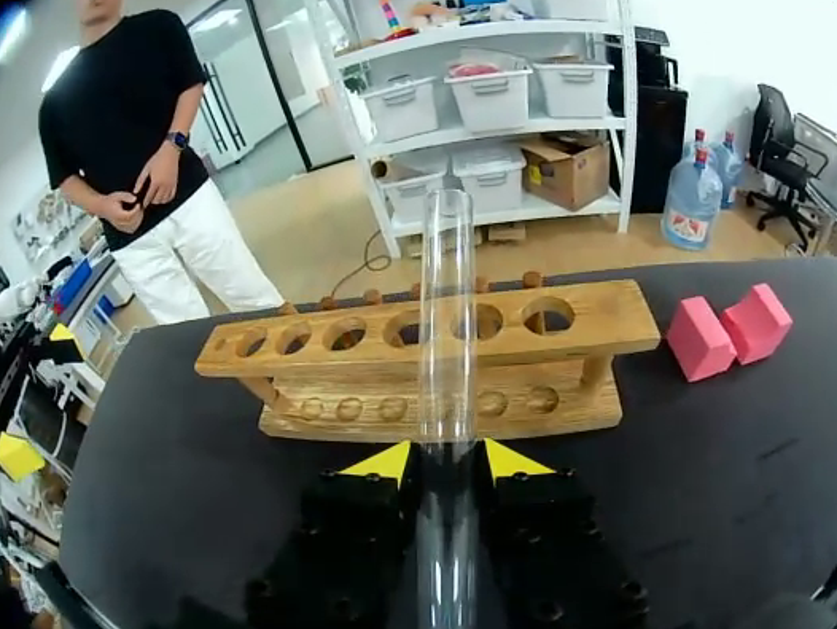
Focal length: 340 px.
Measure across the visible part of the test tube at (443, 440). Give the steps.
Real size: about 1.7 cm
Endpoints: (420, 440), (473, 440)
Size in pixels = 473 - 420 = 53 px
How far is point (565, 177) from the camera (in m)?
1.262
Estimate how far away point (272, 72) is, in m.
2.168
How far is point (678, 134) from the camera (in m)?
1.170
